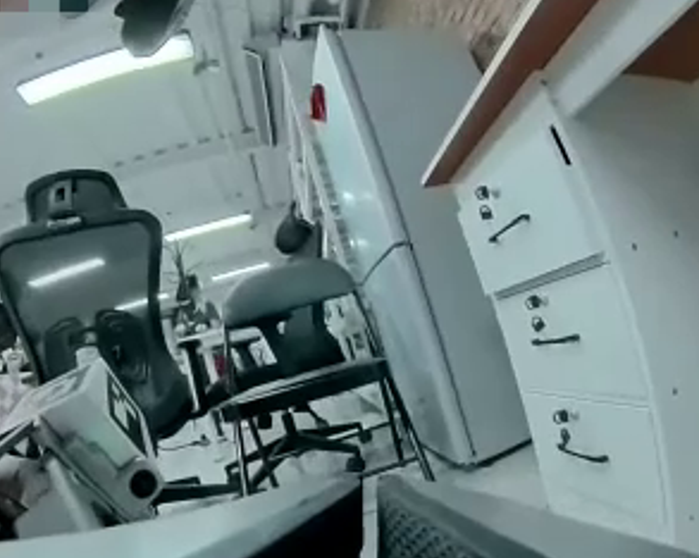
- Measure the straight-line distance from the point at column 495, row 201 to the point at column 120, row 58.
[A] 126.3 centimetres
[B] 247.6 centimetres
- [B] 247.6 centimetres
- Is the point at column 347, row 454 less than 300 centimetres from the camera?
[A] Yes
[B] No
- [A] Yes
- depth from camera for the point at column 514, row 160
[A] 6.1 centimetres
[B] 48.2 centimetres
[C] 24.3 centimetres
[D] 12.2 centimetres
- [B] 48.2 centimetres
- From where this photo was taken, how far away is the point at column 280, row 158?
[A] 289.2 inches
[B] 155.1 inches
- [B] 155.1 inches
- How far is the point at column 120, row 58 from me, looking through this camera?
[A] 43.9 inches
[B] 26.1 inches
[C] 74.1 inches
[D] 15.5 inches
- [C] 74.1 inches
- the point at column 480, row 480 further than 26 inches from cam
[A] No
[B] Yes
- [B] Yes
